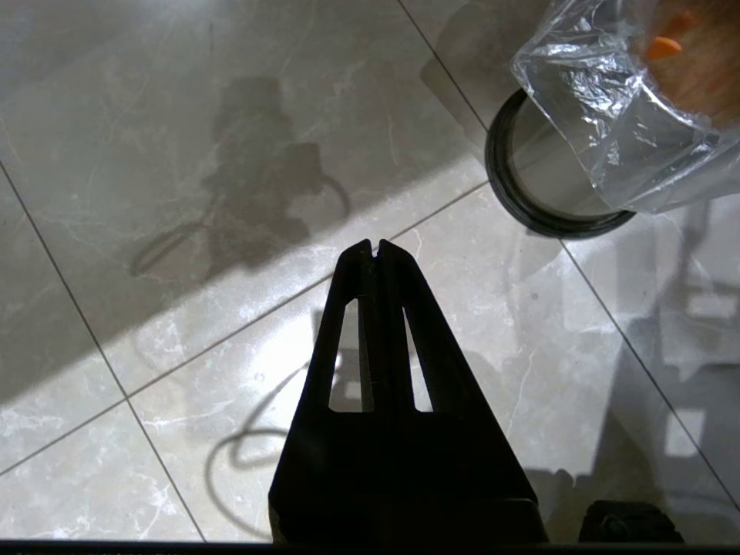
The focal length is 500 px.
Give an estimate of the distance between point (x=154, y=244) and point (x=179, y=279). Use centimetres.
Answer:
6.2 cm.
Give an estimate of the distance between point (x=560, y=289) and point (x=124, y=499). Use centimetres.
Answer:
66.1 cm.
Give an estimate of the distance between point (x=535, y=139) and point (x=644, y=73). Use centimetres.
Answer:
22.4 cm.
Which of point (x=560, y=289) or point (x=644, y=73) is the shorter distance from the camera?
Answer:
Point (x=644, y=73).
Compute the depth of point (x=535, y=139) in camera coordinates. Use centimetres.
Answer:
63.4 cm.
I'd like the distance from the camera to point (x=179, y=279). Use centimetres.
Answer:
68.4 cm.
